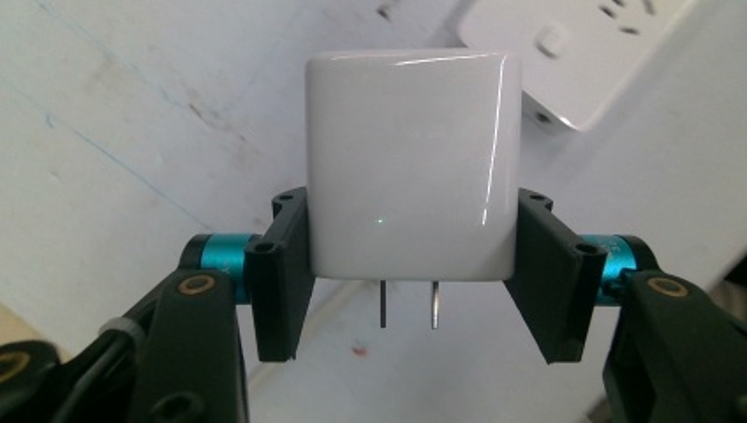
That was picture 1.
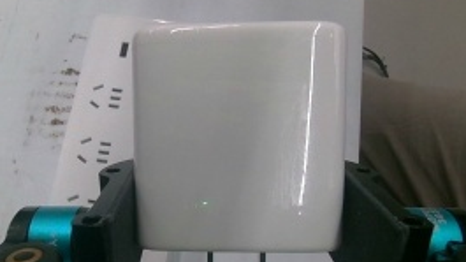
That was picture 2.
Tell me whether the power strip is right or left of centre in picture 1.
right

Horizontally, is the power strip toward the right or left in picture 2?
left

